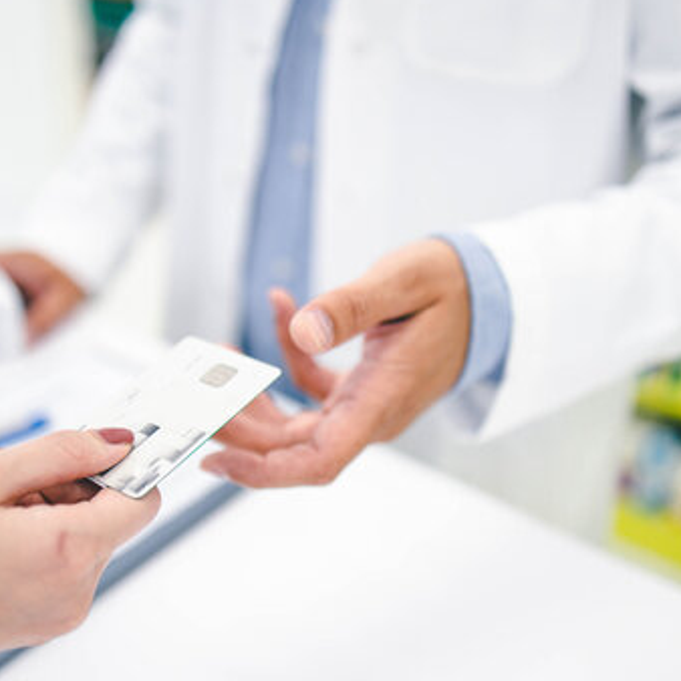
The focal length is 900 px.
1. How far into the scene is the white credit card, counting from the camera? Roughly is fine. Don't use digits.
three hundred seventy-five millimetres
2. How long is the white credit card, as best you can tell? Roughly is fine. Don't use digits.
eighty-one millimetres
